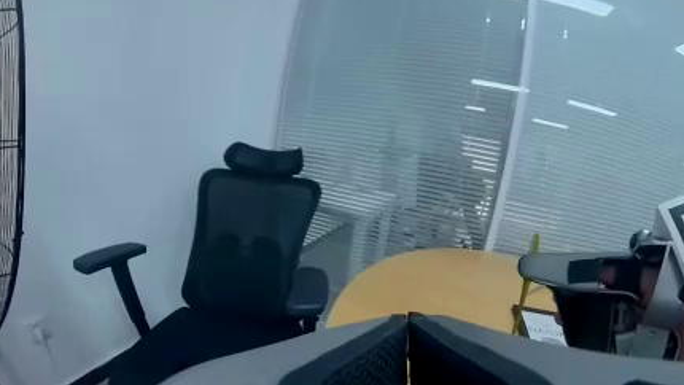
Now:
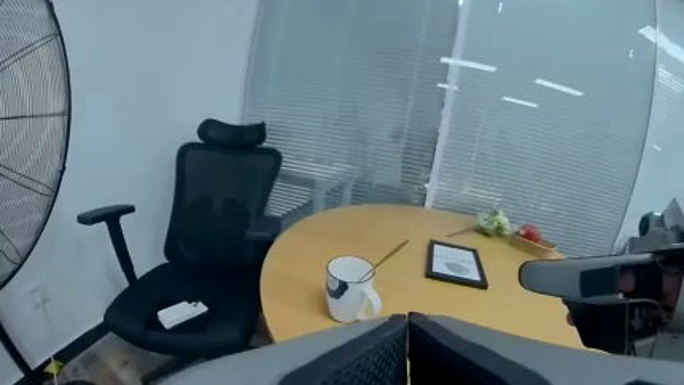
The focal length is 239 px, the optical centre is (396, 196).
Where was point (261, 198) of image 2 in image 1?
[296, 236]
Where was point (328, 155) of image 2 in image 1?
[370, 186]
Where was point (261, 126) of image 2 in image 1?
[298, 153]
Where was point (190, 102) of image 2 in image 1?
[215, 123]
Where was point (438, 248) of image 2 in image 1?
[524, 315]
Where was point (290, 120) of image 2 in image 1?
[328, 146]
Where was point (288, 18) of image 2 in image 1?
[327, 32]
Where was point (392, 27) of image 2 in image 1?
[447, 43]
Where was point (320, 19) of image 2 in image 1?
[364, 34]
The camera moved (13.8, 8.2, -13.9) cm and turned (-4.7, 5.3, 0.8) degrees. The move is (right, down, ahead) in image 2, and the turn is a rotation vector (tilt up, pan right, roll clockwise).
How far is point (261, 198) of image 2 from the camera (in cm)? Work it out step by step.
In image 1: (296, 236)
Lens distortion: too large to triangulate
Estimated depth ~ 96.7 cm
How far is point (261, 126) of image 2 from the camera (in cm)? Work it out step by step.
In image 1: (298, 153)
Lens distortion: too large to triangulate
Estimated depth ~ 103.9 cm
